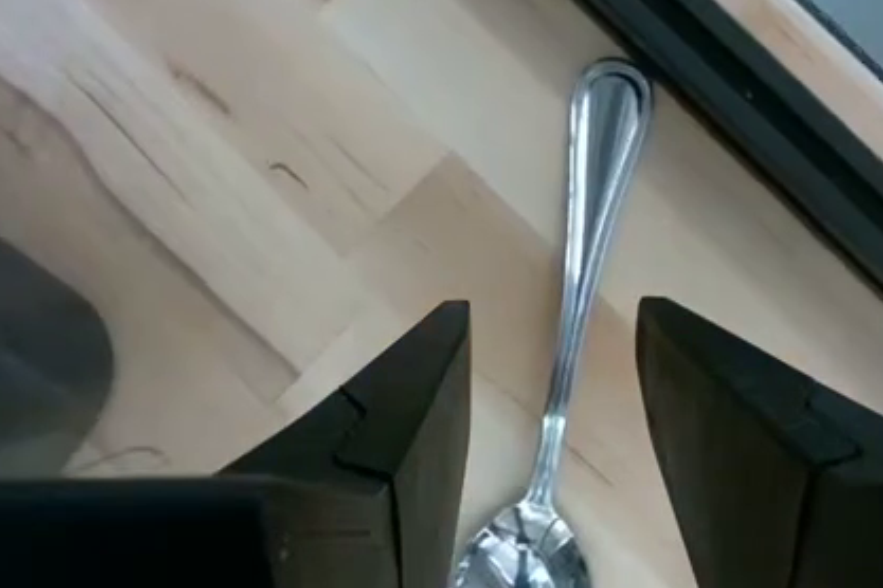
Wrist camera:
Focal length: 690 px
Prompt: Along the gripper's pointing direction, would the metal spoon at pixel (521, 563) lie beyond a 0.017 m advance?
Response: Yes.

